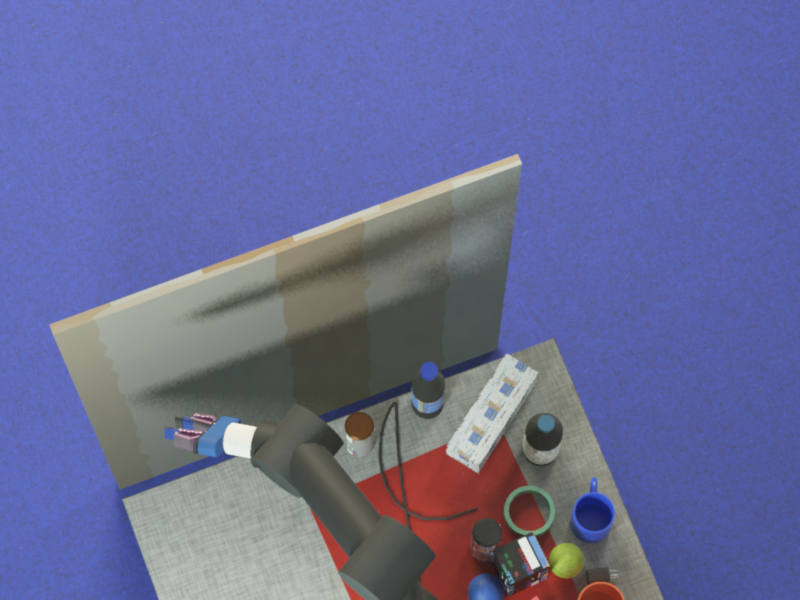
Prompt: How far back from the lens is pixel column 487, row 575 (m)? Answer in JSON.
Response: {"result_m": 4.92}

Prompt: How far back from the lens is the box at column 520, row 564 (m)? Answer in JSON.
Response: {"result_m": 4.85}

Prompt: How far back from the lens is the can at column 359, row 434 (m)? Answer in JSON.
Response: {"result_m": 4.91}

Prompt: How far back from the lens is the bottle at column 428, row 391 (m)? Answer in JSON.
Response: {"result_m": 4.90}

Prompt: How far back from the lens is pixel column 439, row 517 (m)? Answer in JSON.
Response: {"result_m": 5.00}

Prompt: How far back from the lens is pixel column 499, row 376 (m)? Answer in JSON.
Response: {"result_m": 5.01}

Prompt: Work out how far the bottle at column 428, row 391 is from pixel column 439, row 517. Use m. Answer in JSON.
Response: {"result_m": 0.25}

